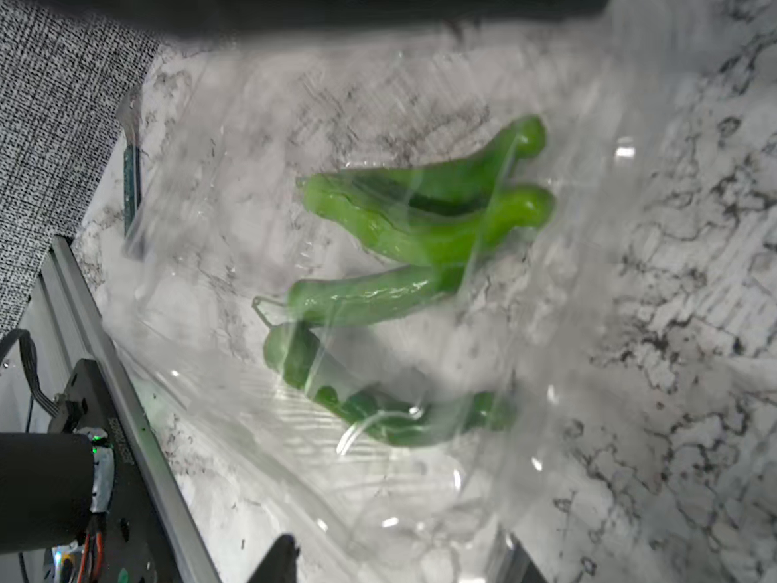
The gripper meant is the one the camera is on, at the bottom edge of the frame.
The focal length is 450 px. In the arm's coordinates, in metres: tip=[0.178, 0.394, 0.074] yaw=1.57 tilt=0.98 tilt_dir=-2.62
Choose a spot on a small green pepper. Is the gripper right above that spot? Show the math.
Small green pepper: at (399, 422)
Spot straight below the gripper: (511, 537)
Gap right in the image ≈ -0.037 m
Gap up in the image ≈ 0.035 m
Image right, in the arm's axes = (cos(yaw), sin(yaw)) = (cos(1.57), sin(1.57)) = (0.001, 1.000)
Image up, in the arm's axes = (-sin(yaw), cos(yaw)) = (-1.000, 0.001)
Move = gap right · image right + gap up · image up = -0.037 · (0.001, 1.000) + 0.035 · (-1.000, 0.001) = (-0.035, -0.037) m
Target = tip + move = (0.178, 0.394) + (-0.035, -0.037) = (0.143, 0.357) m
Distance to move = √((-0.035)² + (-0.037)²) = 0.051 m
Lined up (within 0.02 m)? 0.051 ≥ 0.02, so no
